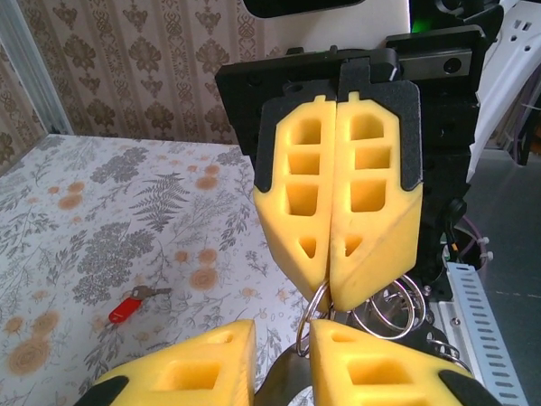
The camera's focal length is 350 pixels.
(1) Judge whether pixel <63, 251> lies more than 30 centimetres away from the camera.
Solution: Yes.
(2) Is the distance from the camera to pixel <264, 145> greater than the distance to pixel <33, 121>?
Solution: No.
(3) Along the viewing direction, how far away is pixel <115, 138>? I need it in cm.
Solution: 77.8
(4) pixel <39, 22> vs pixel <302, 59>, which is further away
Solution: pixel <39, 22>
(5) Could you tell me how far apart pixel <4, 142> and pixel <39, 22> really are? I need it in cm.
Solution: 25.2
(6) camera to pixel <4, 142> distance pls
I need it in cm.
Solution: 72.9
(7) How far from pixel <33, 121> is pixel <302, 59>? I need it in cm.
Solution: 87.5
